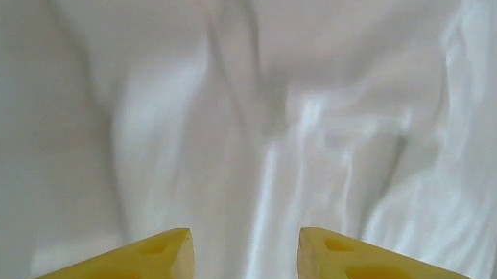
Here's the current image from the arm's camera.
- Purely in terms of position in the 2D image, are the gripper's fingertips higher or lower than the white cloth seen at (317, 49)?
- In the 2D image, the gripper's fingertips appear lower than the white cloth seen at (317, 49).
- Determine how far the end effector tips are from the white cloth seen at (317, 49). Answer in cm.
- Estimated at 9.2 centimetres.
